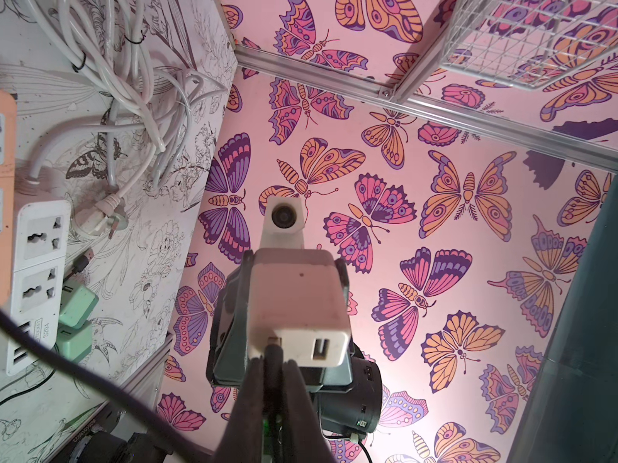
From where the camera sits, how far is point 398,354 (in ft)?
2.35

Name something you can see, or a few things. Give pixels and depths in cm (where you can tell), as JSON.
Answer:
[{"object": "cream square USB wall adapter", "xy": [300, 304], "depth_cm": 10.9}, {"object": "black cable", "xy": [273, 357]}]

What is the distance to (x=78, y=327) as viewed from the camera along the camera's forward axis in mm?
283

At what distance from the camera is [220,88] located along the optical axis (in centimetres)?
50.6

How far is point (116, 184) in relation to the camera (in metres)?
0.30

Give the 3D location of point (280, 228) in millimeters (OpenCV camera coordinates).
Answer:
(-26, -2, 224)

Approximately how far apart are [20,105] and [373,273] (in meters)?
0.68

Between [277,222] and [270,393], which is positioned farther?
[277,222]

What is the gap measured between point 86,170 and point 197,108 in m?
0.27

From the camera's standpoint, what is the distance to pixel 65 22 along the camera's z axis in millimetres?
183

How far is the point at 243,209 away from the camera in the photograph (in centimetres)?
67.2

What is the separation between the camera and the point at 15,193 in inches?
7.38

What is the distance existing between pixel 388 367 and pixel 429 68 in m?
0.64

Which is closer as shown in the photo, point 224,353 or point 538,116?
point 224,353

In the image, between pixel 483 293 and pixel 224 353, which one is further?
pixel 483 293

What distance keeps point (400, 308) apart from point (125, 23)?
0.74m

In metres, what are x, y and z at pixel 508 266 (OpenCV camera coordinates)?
(0.481, 0.078, 0.711)

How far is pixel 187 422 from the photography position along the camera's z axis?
709 millimetres
